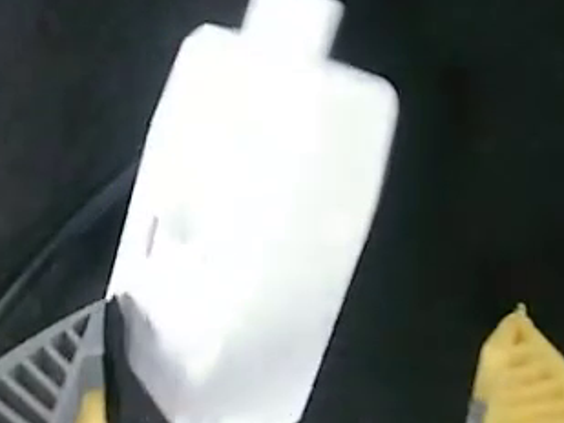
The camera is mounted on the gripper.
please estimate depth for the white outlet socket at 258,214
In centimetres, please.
Approximately 10.9 cm.
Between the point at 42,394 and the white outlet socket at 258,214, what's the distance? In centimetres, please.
Approximately 3.6 cm.
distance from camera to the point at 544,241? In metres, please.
Approximately 0.136 m.
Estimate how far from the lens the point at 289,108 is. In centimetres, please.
Approximately 10.7 cm.
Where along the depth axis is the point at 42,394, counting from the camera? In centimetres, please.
Approximately 10.3 cm.
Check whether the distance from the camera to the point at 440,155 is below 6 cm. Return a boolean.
False
